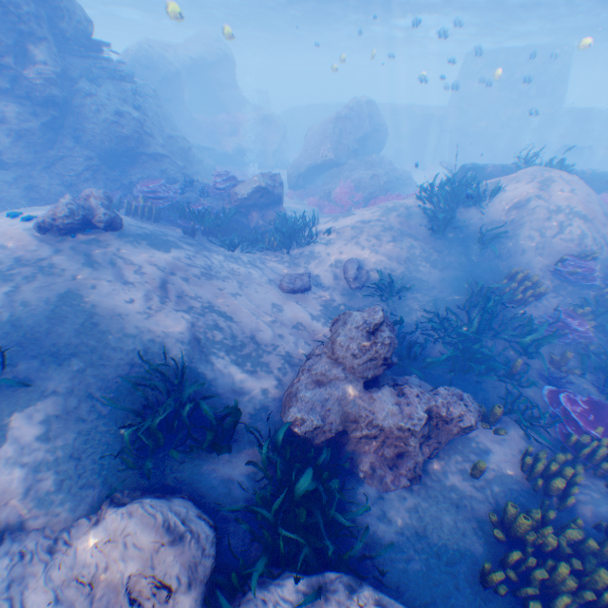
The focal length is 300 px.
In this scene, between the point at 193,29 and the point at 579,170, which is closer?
the point at 579,170

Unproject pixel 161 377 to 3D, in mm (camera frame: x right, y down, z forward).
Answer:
(-2641, 1369, 5652)

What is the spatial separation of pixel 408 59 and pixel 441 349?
2444 inches

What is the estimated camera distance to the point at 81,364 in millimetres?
5418

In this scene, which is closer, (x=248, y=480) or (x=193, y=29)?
(x=248, y=480)

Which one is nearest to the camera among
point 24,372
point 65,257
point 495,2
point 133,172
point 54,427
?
point 54,427

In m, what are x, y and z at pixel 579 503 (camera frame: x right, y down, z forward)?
(4.63, 3.36, 5.11)

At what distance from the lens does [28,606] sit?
3344mm

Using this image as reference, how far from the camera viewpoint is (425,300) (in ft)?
31.5

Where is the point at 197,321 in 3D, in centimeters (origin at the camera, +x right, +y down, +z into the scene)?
(-245, 40, 696)

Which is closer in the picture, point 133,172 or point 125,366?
point 125,366

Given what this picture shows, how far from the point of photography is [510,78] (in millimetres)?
29500

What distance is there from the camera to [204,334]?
6820 mm

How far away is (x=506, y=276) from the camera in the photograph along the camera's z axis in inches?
377

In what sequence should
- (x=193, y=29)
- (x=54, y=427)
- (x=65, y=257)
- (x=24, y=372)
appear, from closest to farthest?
(x=54, y=427) → (x=24, y=372) → (x=65, y=257) → (x=193, y=29)

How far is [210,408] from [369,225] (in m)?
8.81

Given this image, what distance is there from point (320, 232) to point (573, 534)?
10581 millimetres

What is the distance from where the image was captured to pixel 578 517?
454 centimetres

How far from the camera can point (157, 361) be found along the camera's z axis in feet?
19.5

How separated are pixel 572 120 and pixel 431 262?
3029cm

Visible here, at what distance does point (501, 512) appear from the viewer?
4.95m

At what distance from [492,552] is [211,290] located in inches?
295

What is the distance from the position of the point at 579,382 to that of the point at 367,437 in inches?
241
